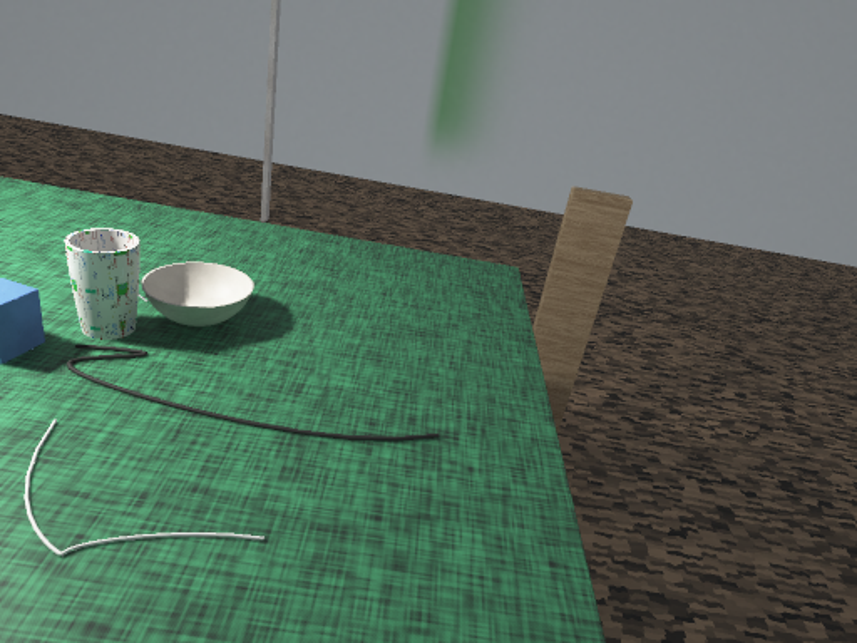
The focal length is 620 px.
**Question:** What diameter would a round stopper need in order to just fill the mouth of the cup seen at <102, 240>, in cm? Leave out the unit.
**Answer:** 7.8

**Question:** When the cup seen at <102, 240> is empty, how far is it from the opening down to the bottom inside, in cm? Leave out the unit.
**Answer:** 12.5

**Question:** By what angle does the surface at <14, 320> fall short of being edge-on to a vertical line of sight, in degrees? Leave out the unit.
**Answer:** 0

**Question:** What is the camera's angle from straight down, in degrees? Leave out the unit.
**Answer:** 63

